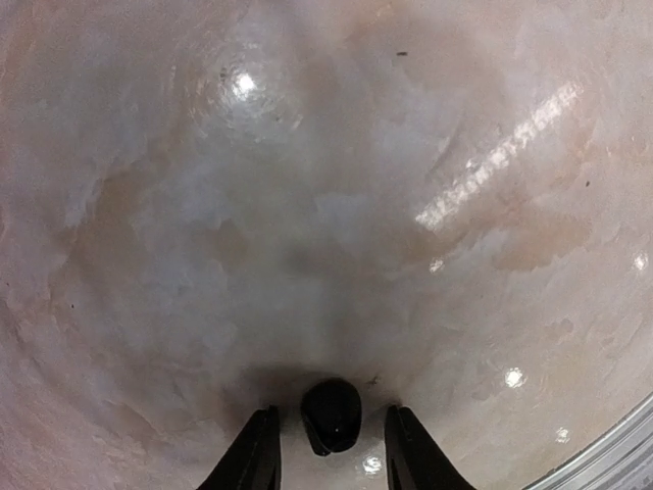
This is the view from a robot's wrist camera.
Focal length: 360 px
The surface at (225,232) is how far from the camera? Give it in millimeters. 75 millimeters
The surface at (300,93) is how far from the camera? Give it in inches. 2.5 inches
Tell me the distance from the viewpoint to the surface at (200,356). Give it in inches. 3.4 inches
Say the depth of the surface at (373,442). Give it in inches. 3.9 inches
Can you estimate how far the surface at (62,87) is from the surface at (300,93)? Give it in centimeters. 5.6 centimeters
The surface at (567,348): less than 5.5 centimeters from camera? no
